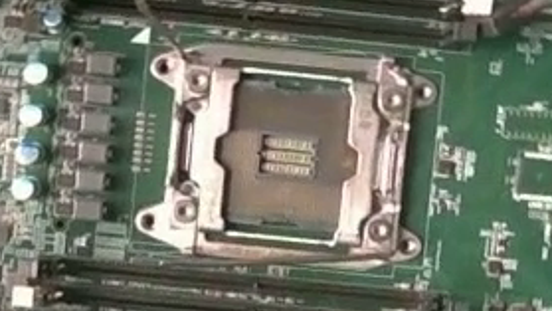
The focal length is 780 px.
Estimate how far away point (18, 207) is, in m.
0.288
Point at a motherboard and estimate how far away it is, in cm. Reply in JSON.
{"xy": [234, 167], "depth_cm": 28.4}
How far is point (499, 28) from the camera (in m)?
0.264
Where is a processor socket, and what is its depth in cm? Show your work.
Pixel: (287, 137)
Edges: (171, 146), (402, 167)
Apparent size = sqrt((402 - 171)**2 + (167 - 146)**2) = 232 px
Actual size ~ 8.4 cm
Depth = focal length * actual size / apparent size = 780 * 8.4 / 232 = 28.2 cm
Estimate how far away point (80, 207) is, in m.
0.282
